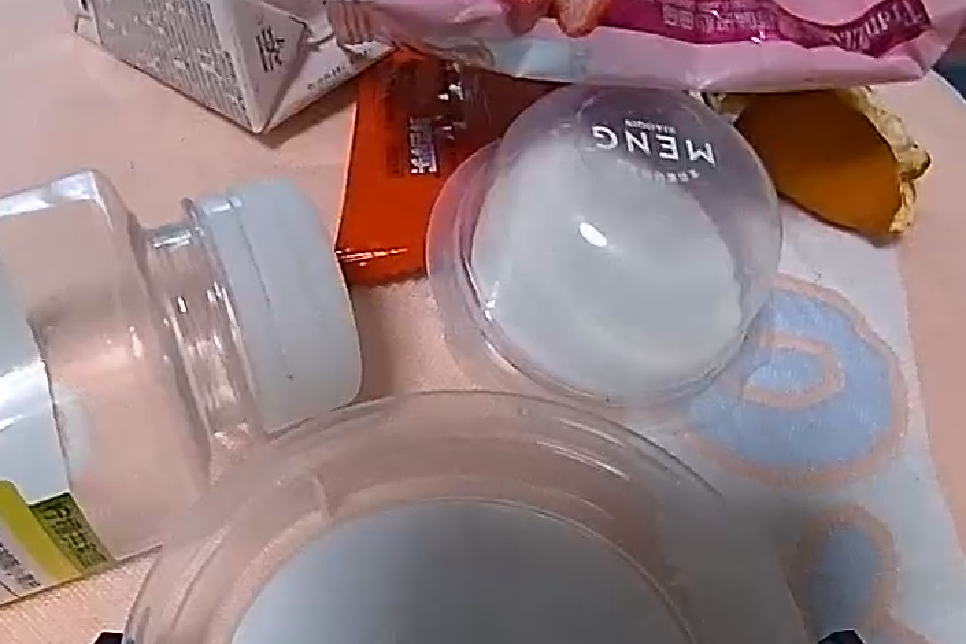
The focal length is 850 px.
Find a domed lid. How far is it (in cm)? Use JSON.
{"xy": [610, 243], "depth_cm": 14.8}
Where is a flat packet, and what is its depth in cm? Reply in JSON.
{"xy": [406, 176], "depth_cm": 17.1}
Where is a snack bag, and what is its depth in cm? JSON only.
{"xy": [665, 19], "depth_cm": 12.5}
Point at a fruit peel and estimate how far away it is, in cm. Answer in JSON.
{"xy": [843, 154], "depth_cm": 17.4}
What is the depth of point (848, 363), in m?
0.164
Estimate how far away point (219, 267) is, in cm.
11.5
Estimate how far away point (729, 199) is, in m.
0.147
